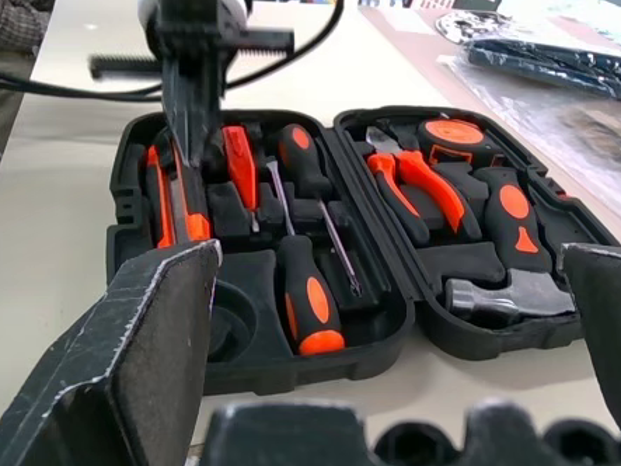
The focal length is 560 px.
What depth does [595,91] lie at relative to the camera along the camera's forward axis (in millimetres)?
562

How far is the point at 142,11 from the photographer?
31.6cm

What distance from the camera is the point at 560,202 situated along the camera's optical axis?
354mm

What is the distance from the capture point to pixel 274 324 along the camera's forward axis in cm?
25.7

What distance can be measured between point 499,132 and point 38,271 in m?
0.333

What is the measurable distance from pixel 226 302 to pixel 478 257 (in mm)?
142

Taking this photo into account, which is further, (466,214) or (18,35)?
(18,35)

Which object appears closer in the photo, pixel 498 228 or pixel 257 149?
pixel 498 228

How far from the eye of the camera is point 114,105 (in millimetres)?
476

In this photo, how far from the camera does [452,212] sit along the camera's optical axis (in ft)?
1.121

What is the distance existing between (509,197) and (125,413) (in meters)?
0.332

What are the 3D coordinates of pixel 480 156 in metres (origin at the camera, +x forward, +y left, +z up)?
(0.406, -0.127, 0.058)

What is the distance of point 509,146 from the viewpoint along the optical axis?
413mm

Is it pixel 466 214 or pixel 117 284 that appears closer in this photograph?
pixel 117 284

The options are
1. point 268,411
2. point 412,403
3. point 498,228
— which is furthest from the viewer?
point 498,228

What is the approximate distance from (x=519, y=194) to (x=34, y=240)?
0.986 ft

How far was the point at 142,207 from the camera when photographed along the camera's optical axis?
31.8cm

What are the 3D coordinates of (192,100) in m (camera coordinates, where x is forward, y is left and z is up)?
(0.329, 0.068, 0.077)

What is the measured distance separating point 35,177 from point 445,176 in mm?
277

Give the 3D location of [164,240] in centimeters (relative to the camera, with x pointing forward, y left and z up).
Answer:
(30.4, 7.8, -0.4)

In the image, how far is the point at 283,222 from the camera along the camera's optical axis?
329 millimetres

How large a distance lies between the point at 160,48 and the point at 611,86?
46.3 cm

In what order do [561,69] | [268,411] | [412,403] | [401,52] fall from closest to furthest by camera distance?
[268,411] < [412,403] < [561,69] < [401,52]
